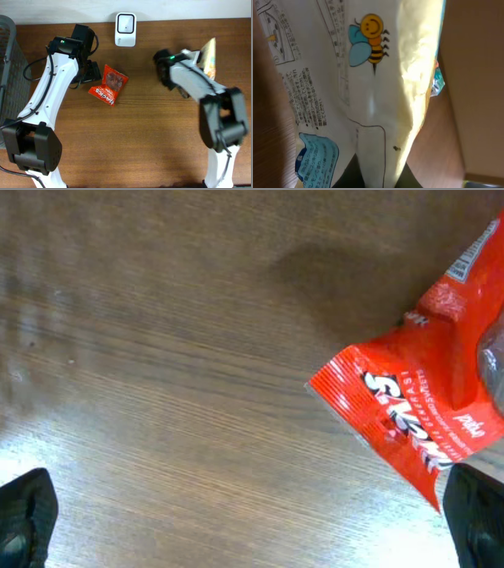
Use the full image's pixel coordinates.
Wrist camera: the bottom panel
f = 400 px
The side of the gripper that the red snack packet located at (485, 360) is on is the right.
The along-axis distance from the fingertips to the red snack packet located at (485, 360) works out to 8.4 centimetres.
